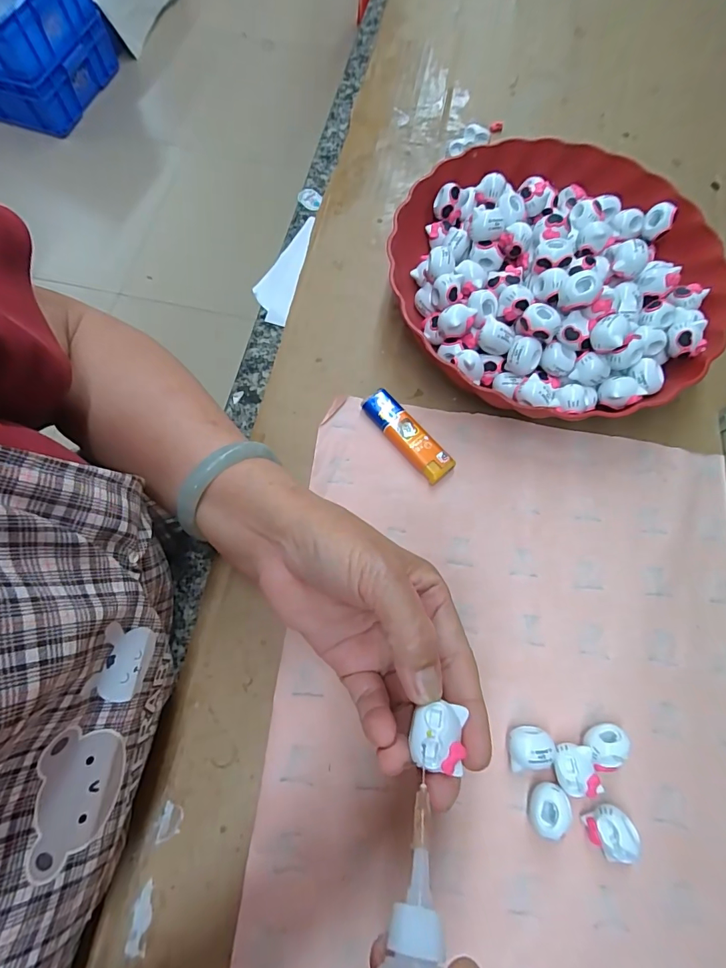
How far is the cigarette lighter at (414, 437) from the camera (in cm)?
31.3
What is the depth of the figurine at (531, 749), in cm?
24.8
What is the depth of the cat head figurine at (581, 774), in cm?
24.6
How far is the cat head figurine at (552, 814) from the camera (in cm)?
24.1
